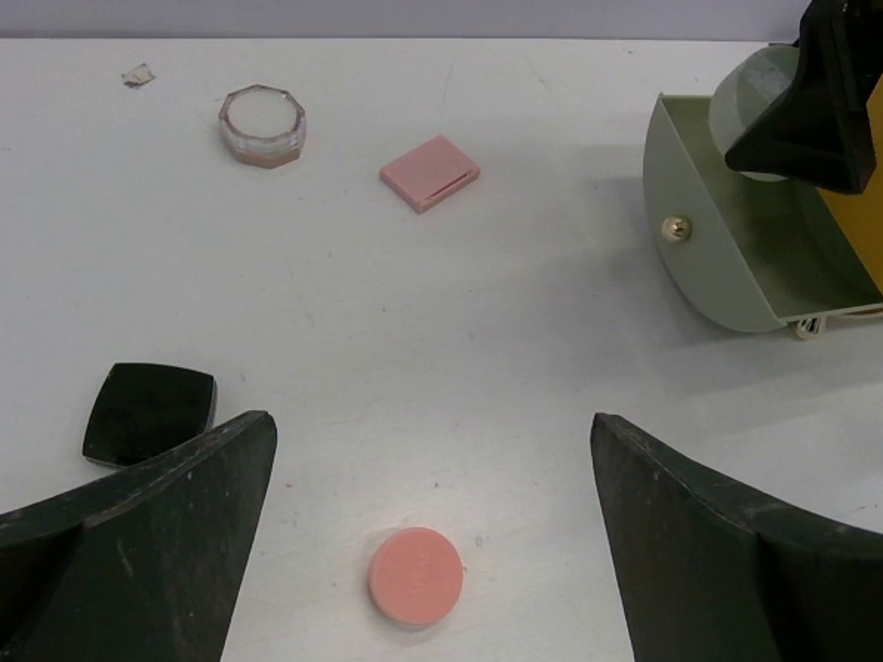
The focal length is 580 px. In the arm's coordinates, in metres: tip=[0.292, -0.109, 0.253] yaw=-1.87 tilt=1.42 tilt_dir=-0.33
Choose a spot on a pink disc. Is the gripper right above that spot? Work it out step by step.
Pink disc: pixel (418, 566)
Going straight down, the gripper lands at: (364, 582)
Gap right in the image ≈ 0.030 m
Gap up in the image ≈ 0.007 m
Image right, in the arm's axes = (cos(yaw), sin(yaw)) = (cos(-1.87), sin(-1.87)) = (-0.295, -0.956)
Image up, in the arm's axes = (-sin(yaw), cos(yaw)) = (0.956, -0.295)
Move = gap right · image right + gap up · image up = 0.030 · (-0.295, -0.956) + 0.007 · (0.956, -0.295) = (-0.002, -0.031) m
Target = tip + move = (0.292, -0.109) + (-0.002, -0.031) = (0.290, -0.140) m
Distance to move = √((-0.002)² + (-0.031)²) = 0.031 m
Lined up (within 0.02 m)? 0.031 ≥ 0.02, so no
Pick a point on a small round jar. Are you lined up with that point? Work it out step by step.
Small round jar: pixel (262, 122)
Going straight down, the gripper lands at: (364, 582)
Gap right in the image ≈ -0.112 m
Gap up in the image ≈ 0.340 m
Image right, in the arm's axes = (cos(yaw), sin(yaw)) = (cos(-1.87), sin(-1.87)) = (-0.295, -0.956)
Image up, in the arm's axes = (-sin(yaw), cos(yaw)) = (0.956, -0.295)
Move = gap right · image right + gap up · image up = -0.112 · (-0.295, -0.956) + 0.340 · (0.956, -0.295) = (0.358, 0.007) m
Target = tip + move = (0.292, -0.109) + (0.358, 0.007) = (0.650, -0.102) m
Distance to move = √(0.358² + 0.007²) = 0.358 m
Lined up (within 0.02 m)? 0.358 ≥ 0.02, so no
